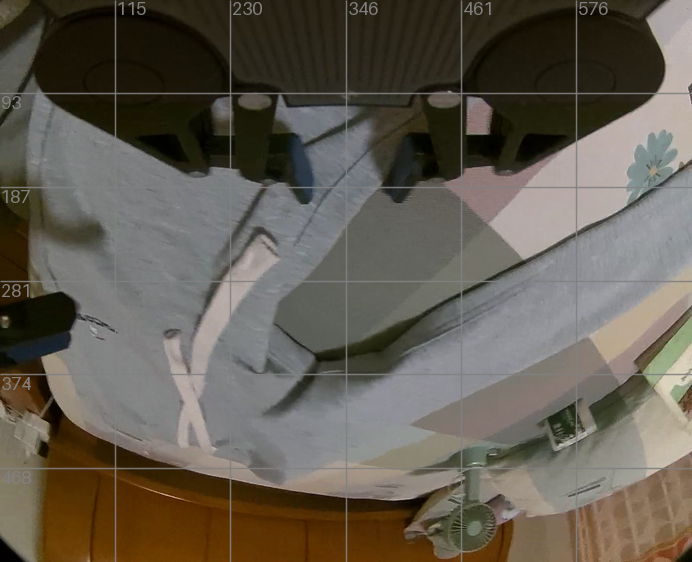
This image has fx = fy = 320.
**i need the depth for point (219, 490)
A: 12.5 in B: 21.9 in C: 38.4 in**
B: 21.9 in

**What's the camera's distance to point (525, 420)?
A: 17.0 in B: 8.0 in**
A: 17.0 in

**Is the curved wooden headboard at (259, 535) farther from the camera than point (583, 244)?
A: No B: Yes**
B: Yes

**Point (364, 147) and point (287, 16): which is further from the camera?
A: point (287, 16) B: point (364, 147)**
B: point (364, 147)

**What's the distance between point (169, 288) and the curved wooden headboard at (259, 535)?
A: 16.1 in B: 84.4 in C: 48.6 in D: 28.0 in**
D: 28.0 in

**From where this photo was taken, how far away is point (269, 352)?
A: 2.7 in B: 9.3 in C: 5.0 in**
B: 9.3 in

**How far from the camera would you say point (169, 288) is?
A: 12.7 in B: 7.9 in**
B: 7.9 in

